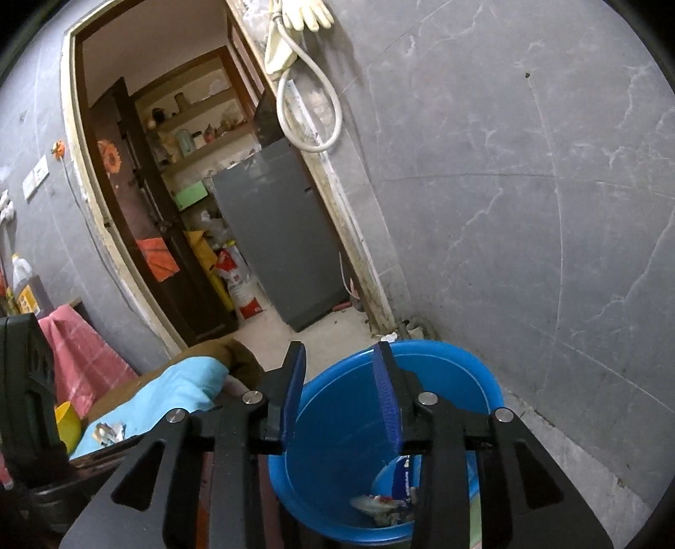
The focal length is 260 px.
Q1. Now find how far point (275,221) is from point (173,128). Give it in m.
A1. 1.48 meters

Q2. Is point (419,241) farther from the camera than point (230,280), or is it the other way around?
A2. Point (230,280)

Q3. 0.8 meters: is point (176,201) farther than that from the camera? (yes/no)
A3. Yes

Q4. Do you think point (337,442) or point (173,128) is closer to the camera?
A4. Point (337,442)

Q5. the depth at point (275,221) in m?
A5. 1.11 meters

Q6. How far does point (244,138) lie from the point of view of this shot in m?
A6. 1.76 meters

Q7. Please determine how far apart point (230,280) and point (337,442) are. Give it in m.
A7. 1.46 meters

